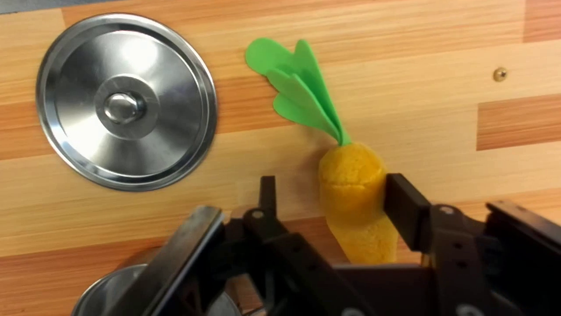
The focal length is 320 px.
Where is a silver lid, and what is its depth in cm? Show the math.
Position in the image: (127, 105)
Edges: (37, 102), (216, 102)
Size in pixels = 216 − 37 = 179 px
Real size ≈ 9.9 cm
Distance = focal length × real size / size in pixels = 320 × 9.9 / 179 = 17.7 cm
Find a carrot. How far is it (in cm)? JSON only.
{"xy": [353, 193], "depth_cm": 16.4}
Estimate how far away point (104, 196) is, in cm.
19.5
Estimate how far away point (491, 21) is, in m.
0.180
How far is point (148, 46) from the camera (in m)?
0.175
